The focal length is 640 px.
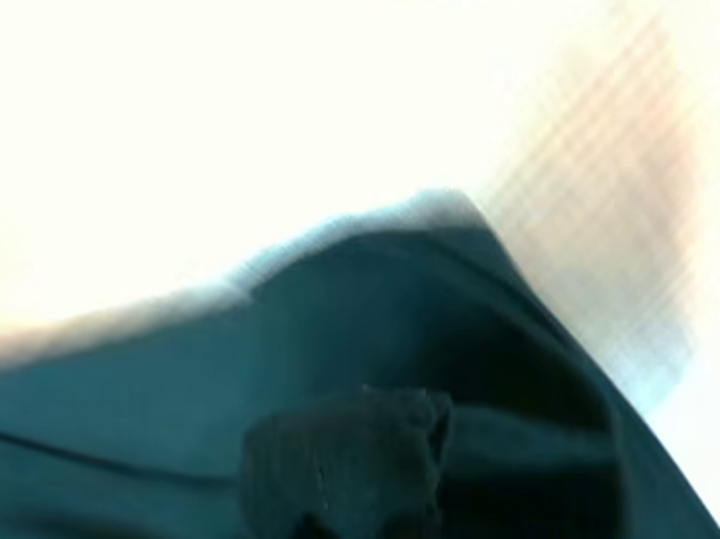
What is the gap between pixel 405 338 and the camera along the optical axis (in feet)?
0.59

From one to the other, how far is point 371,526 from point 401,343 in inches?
4.13

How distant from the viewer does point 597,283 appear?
17.6cm

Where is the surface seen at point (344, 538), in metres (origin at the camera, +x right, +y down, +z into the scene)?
(-0.002, 0.033, 0.076)

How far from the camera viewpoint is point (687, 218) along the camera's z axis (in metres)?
0.17

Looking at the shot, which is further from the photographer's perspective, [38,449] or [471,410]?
[38,449]

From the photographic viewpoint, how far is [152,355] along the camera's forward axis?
19.0 centimetres

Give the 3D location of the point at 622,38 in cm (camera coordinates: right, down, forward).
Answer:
(7.0, -6.1, 17.1)

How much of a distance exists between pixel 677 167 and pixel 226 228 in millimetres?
125

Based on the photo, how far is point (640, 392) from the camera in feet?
0.58

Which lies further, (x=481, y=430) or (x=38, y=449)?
(x=38, y=449)

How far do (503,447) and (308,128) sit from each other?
104mm

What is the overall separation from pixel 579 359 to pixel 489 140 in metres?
0.07

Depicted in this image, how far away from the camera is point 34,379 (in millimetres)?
194

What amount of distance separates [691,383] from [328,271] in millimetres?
106

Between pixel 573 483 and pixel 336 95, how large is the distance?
0.416ft

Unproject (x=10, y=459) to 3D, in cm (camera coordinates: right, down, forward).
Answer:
(-11.1, 6.1, 19.8)

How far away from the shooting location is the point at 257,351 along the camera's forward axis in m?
0.19

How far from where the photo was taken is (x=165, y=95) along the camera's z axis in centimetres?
18.1

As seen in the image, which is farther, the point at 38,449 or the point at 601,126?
the point at 38,449

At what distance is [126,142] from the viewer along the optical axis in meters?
0.18
